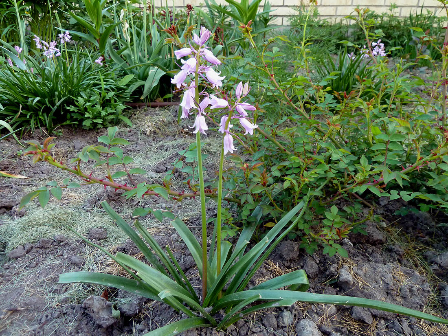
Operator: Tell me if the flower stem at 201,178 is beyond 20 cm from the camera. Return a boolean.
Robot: true
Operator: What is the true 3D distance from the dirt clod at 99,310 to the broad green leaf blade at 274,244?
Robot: I get 25.5 cm.
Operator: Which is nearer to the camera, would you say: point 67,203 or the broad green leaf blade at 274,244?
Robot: It looks like the broad green leaf blade at 274,244 is nearer.
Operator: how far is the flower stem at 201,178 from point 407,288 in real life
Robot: Approximately 37.6 cm.
